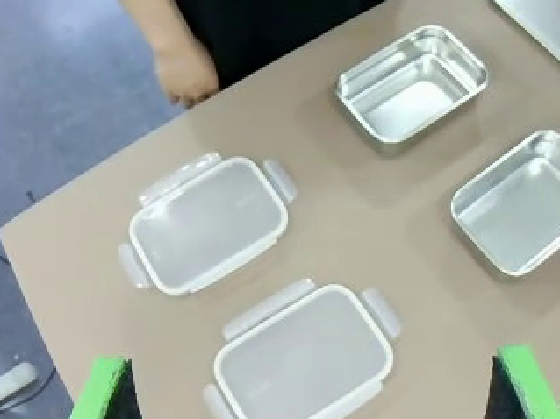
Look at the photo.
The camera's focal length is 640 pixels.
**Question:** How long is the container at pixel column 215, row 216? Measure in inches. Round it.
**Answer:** 9 inches or so.

